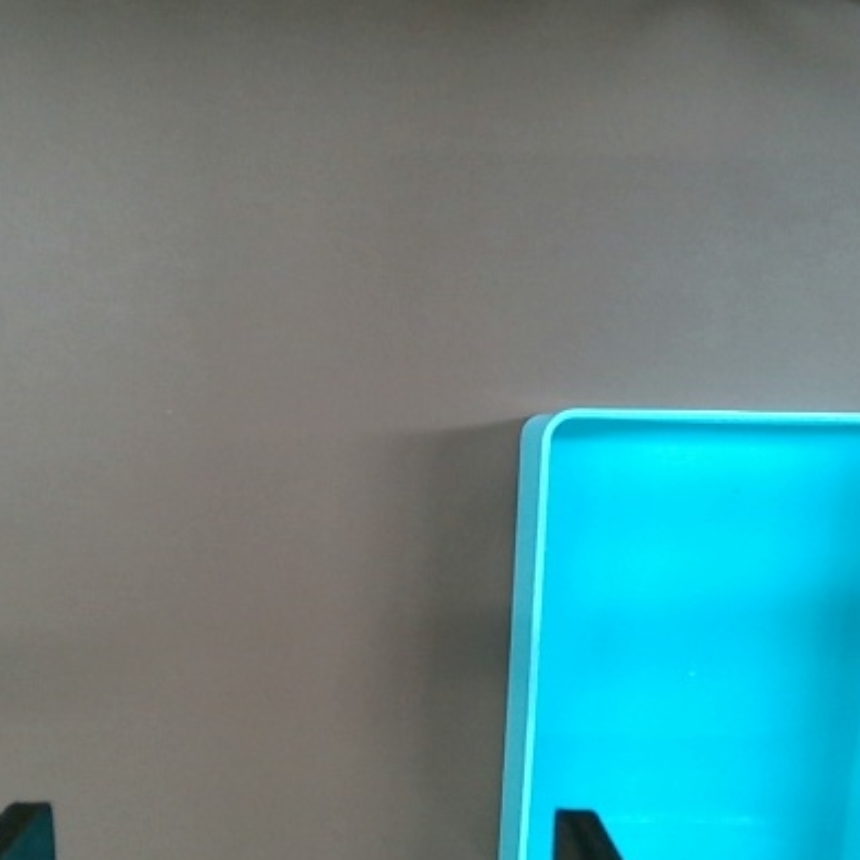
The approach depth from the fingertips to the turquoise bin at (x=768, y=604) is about 0.339 metres.
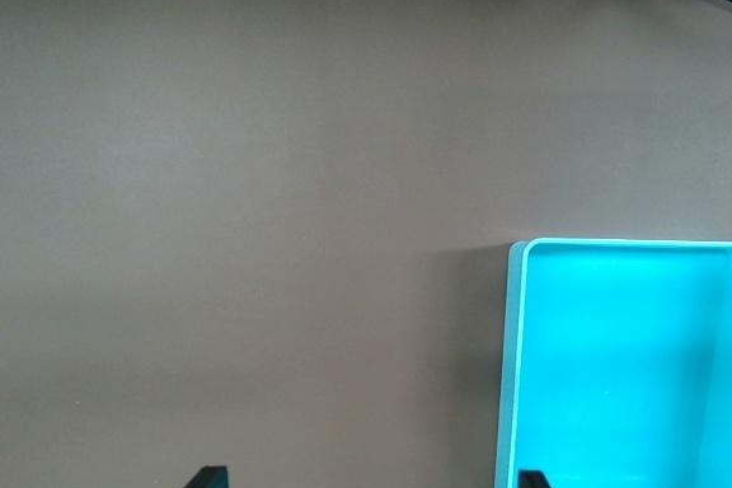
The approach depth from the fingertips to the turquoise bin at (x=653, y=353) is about 0.336 metres.
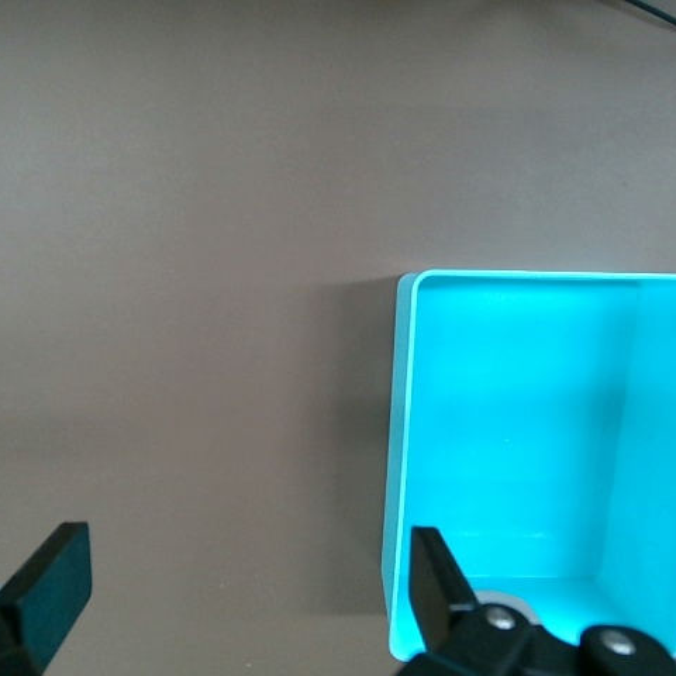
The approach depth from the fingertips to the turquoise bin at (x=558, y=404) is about 0.337 metres.
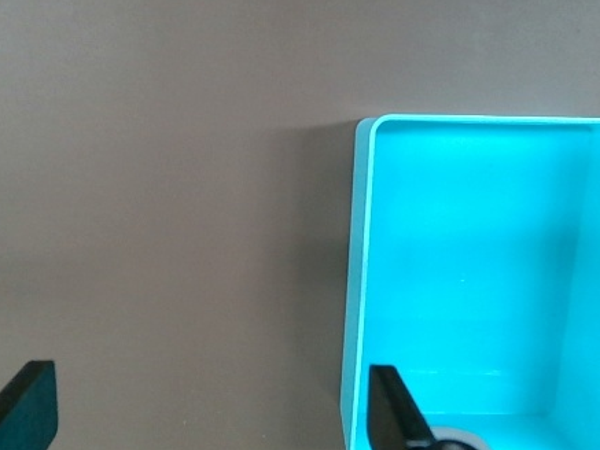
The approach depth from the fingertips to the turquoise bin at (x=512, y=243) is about 0.337 metres.
